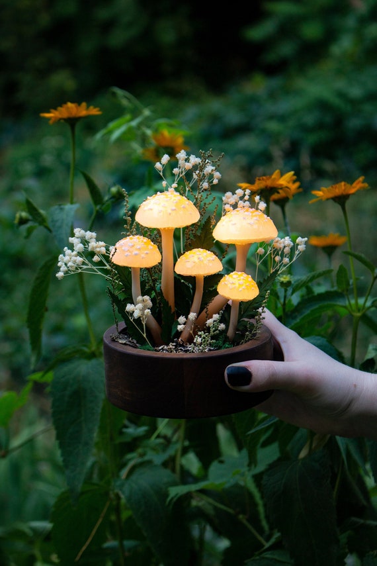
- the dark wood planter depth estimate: 84 cm
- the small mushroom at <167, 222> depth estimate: 83 cm
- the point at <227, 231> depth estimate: 84 cm
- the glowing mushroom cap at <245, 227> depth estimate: 84 cm
